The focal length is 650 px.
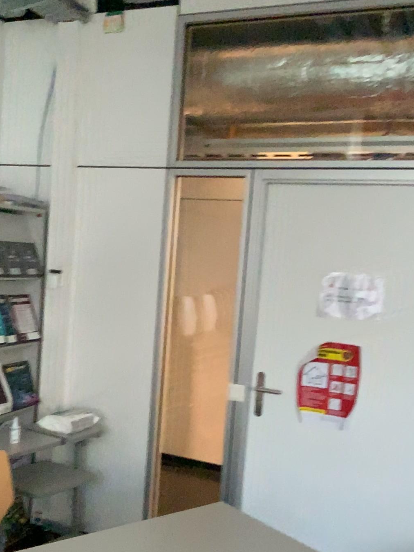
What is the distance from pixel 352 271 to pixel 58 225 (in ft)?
5.40

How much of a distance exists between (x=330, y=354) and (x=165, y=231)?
108 cm

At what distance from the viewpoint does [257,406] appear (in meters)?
3.30

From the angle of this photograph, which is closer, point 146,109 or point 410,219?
point 410,219

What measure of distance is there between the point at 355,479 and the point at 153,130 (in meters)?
2.05

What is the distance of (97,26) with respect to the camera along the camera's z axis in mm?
3613

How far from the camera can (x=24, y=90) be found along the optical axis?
3.81m

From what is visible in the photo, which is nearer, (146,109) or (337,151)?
(146,109)

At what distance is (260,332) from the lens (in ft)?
10.8

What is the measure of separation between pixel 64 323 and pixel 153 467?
95 cm

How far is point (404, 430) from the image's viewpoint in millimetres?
3037

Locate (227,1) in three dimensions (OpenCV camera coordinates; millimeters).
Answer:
(93, -1312, 3193)

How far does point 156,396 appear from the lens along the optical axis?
11.6ft

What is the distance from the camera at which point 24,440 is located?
3174mm

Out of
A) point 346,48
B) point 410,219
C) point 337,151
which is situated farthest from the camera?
point 337,151

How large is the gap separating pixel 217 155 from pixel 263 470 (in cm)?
182

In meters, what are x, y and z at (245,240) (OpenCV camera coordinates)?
(0.19, -0.18, 3.32)

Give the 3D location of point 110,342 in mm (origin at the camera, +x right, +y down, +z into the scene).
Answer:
(-536, 366, 3588)

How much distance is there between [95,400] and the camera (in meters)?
3.62

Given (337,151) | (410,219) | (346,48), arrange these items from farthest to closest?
(337,151)
(346,48)
(410,219)

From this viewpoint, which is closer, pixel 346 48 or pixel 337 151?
pixel 346 48

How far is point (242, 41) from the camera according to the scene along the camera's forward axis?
3521 millimetres

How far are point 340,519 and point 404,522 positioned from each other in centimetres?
30
